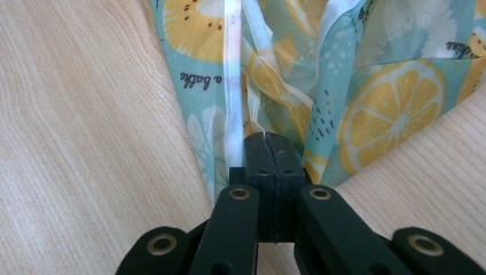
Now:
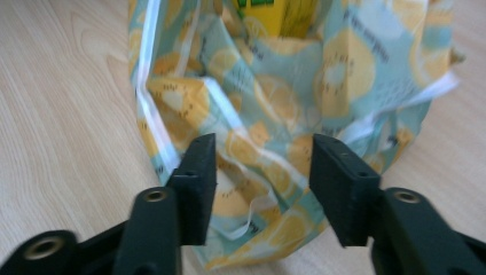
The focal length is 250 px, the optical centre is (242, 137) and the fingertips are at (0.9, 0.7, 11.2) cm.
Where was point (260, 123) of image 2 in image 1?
[288, 39]
